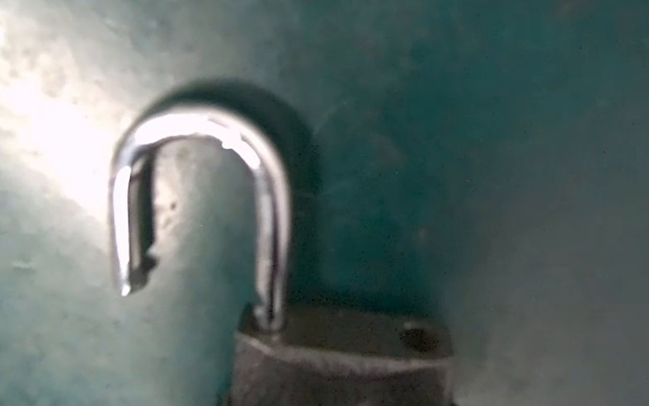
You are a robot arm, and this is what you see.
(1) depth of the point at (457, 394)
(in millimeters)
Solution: Somewhere near 100 mm.
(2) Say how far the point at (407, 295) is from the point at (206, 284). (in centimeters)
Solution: That's roughly 3.2 cm.
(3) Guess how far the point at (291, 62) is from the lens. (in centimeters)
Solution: About 7.6 cm.
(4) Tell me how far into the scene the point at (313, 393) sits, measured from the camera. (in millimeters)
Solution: It's roughly 84 mm from the lens.
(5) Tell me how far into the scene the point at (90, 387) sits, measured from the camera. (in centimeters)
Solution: Close to 10.0 cm.
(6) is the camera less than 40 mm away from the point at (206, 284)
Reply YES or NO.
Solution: NO
